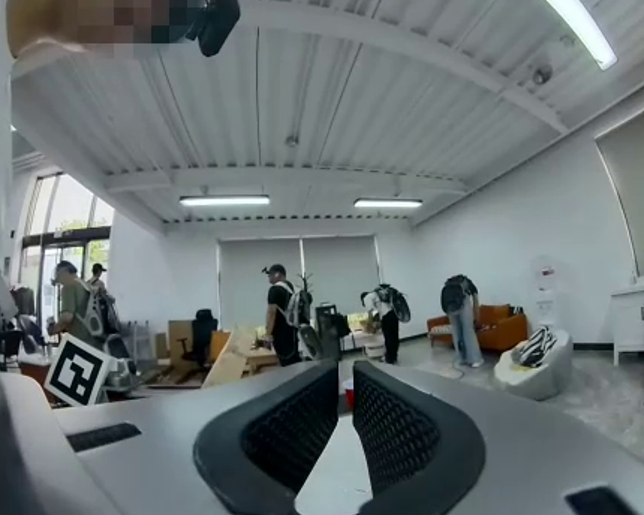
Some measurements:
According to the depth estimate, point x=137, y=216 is 3.19 m from the camera.
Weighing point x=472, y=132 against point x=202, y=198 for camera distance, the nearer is point x=472, y=132.
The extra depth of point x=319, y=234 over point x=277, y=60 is 3.35 m.
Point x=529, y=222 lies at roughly 2.46 m from the camera.
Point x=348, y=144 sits 2.41 m from the camera.
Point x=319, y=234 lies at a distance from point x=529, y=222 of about 3.76 m.
